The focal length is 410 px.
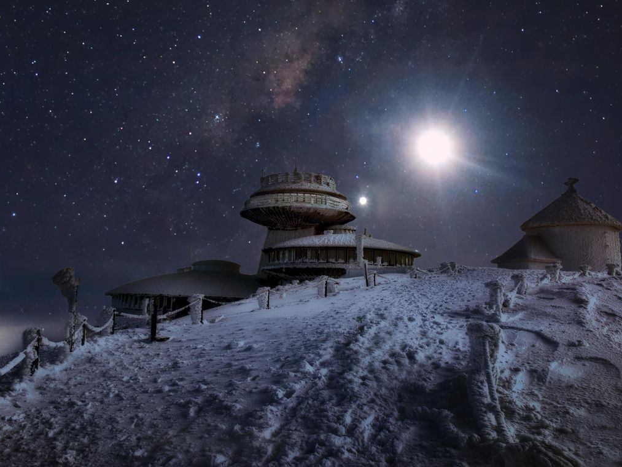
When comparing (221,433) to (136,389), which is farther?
(136,389)

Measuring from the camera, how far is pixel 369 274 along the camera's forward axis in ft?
71.4

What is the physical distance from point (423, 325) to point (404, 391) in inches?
135

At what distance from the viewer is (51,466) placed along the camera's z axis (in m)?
5.41

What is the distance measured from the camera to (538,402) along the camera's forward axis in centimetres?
605

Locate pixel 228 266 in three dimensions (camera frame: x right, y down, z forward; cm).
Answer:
(-951, 383, 4739)

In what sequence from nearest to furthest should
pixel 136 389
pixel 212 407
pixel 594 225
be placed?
pixel 212 407, pixel 136 389, pixel 594 225

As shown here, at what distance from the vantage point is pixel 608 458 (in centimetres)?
477

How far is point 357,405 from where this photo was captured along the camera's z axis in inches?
249

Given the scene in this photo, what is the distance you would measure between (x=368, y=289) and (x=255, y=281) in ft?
84.9

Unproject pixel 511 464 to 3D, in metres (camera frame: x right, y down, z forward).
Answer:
(2.31, 2.66, 4.66)

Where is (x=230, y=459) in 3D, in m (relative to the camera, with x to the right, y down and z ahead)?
(-1.03, 2.89, 5.23)

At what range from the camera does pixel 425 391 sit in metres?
6.66

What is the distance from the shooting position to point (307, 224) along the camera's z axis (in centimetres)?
4348

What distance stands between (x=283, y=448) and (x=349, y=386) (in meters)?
1.79

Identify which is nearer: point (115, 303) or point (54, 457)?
point (54, 457)

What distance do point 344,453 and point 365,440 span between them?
1.44ft

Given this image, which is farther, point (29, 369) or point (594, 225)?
point (594, 225)

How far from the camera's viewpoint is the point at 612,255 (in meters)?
28.4

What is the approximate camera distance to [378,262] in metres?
34.1

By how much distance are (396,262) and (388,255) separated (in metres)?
1.25

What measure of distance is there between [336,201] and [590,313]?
3244cm

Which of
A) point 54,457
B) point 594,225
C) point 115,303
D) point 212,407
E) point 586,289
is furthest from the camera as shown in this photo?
point 115,303
